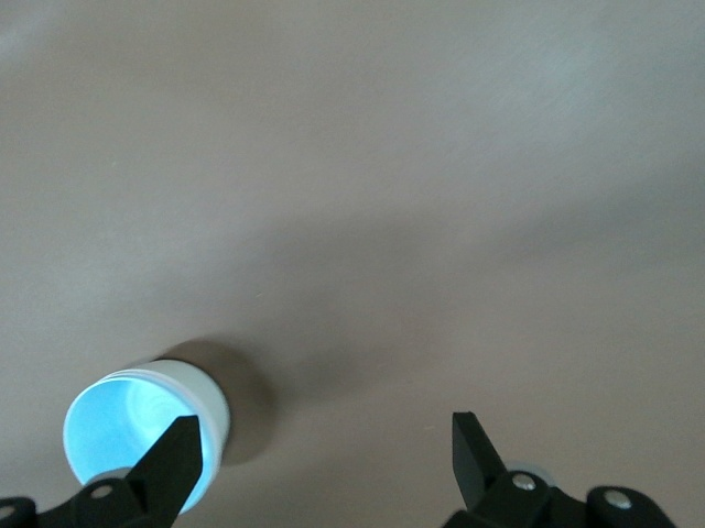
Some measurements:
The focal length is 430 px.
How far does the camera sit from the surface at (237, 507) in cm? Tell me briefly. The camera is 38.4 centimetres from the surface at (237, 507).
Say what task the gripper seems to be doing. Possibly reaching for or releasing a cup-like container
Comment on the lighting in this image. The light is dim and soft, with blurry shadows and faint bright patches on the surface.
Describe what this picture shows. A white cup-like container with a light blue inside sits on a plain greyish surface, with two black gripper fingers reaching in from the bottom edge.
